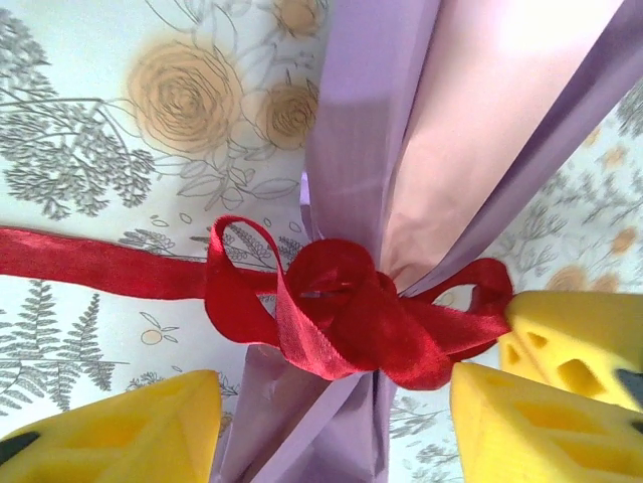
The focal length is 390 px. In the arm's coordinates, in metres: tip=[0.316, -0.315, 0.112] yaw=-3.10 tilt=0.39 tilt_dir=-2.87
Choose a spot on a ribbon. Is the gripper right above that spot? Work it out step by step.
Ribbon: at (343, 317)
Where the gripper would land: (301, 334)
Gap right in the image ≈ 0.015 m
Gap up in the image ≈ 0.000 m
Image right, in the arm's axes = (cos(yaw), sin(yaw)) = (cos(-3.10), sin(-3.10)) = (-0.999, -0.042)
Image up, in the arm's axes = (-sin(yaw), cos(yaw)) = (0.042, -0.999)
Move = gap right × image right + gap up × image up = 0.015 × (-0.999, -0.042) + 0.000 × (0.042, -0.999) = (-0.015, -0.001) m
New position = tip + move = (0.316, -0.315) + (-0.015, -0.001) = (0.301, -0.316) m
Distance to move = √((-0.015)² + (-0.001)²) = 0.015 m
Lined up (within 0.02 m)? 0.015 < 0.02, so yes
